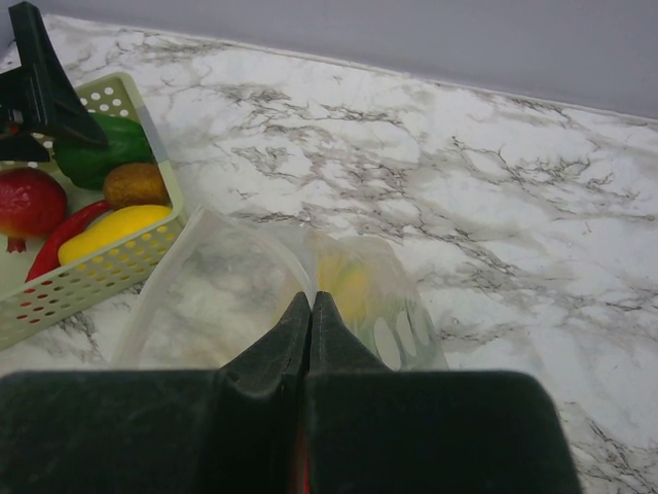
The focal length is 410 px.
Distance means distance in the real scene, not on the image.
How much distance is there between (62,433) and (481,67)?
1.801 feet

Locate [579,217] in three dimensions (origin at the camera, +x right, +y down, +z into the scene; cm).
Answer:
(25.3, -3.2, 40.8)

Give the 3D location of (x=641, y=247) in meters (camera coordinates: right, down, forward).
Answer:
(0.303, -0.002, 0.390)

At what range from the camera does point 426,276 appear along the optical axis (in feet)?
1.288

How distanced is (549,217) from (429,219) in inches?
4.82

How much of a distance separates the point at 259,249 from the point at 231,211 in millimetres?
57

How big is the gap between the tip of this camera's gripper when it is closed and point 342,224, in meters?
0.278

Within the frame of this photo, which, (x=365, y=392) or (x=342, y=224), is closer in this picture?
(x=365, y=392)

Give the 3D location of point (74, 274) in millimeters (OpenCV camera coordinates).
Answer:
(-216, 21, 336)

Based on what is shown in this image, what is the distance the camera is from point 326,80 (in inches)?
20.29

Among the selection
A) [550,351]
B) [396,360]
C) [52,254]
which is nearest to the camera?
[396,360]

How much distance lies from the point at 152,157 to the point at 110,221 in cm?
9.7

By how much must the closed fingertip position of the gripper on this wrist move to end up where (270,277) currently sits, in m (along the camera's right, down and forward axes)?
(-0.054, 0.008, 0.253)

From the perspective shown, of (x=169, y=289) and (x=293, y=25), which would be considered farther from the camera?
(x=293, y=25)

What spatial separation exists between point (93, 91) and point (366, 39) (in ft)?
1.057

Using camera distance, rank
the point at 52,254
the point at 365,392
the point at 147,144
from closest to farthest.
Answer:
the point at 365,392 < the point at 52,254 < the point at 147,144

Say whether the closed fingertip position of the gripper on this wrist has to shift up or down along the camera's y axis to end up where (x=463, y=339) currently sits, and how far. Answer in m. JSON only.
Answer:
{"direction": "down", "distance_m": 0.062}

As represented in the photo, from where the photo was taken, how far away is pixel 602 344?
35.4 centimetres

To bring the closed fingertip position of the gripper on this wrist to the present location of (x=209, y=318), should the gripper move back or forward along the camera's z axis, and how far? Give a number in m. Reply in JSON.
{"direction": "forward", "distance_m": 0.238}

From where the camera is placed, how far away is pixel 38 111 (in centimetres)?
32.1

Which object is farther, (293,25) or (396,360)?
(293,25)

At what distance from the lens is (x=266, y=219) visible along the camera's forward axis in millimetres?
432

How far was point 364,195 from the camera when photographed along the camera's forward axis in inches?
17.22

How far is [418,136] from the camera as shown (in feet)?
1.533

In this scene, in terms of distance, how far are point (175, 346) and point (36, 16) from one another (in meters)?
0.297

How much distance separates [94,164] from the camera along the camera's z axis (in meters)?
0.410

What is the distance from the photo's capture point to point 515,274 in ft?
1.271
